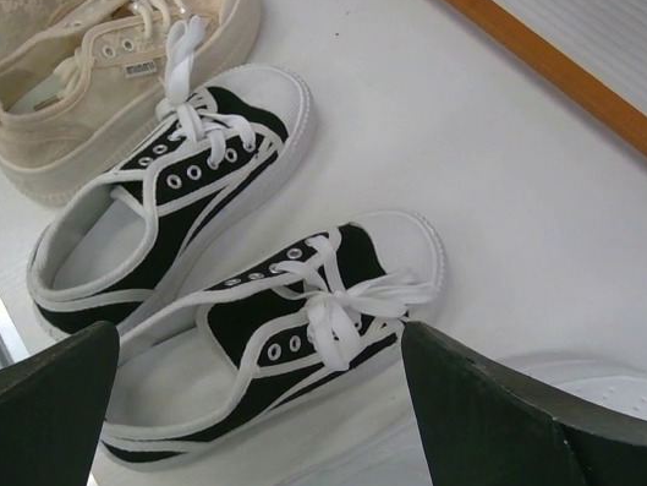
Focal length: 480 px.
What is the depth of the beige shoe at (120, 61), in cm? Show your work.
Physical size ≈ 8.4 cm
Endpoints: (80, 7), (154, 107)
Size in pixels = √((154 − 80)² + (107 − 7)²) = 124 px
Depth = focal length × physical size ÷ size in pixels = 480 × 8.4 ÷ 124 = 32.5 cm
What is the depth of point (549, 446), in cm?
7.3
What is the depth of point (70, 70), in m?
0.313
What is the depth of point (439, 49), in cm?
39.0
